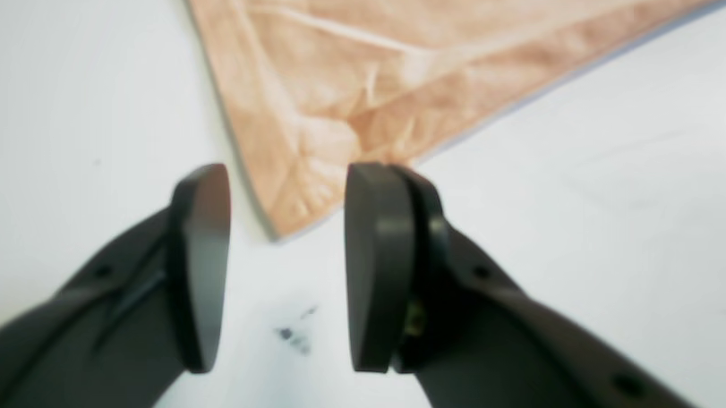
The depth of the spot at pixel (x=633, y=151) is 15.4 cm.
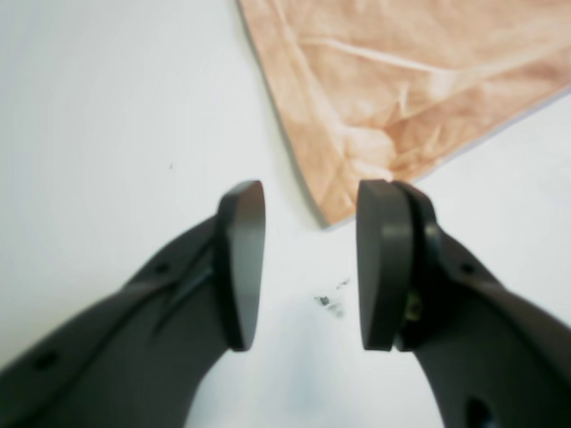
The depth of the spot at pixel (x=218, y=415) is 18.8 cm.
